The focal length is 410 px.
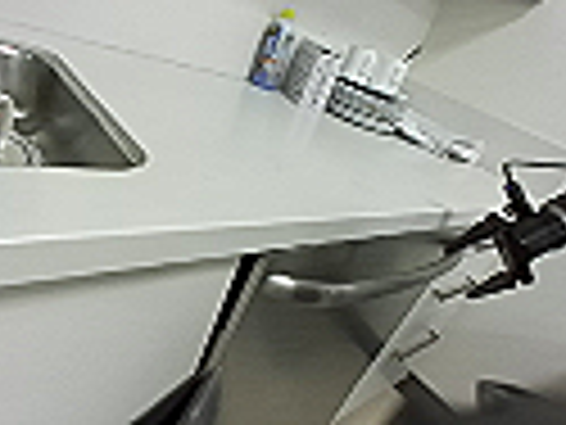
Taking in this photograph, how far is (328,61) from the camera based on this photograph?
3.387ft

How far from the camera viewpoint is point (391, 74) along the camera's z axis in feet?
3.801

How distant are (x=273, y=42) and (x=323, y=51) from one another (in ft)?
0.421

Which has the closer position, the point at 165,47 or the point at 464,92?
the point at 165,47

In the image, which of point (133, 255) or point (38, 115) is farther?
point (38, 115)

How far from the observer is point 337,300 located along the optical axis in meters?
0.527

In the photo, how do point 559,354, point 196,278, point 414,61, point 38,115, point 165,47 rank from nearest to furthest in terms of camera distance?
point 196,278
point 38,115
point 165,47
point 559,354
point 414,61

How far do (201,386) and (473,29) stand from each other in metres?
1.564

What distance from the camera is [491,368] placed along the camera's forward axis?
4.439 ft

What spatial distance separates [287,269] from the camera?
503 millimetres

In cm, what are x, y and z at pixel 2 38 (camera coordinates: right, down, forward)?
(-43.9, -27.3, 63.9)

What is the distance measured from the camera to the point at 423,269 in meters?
0.661

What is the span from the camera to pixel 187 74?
36.36 inches

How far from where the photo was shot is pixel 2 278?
275 mm

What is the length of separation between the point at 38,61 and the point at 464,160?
1151 mm

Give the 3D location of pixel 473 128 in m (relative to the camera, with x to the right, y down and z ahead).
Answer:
(0.630, -0.278, 1.365)

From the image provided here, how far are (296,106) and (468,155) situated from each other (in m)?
0.604
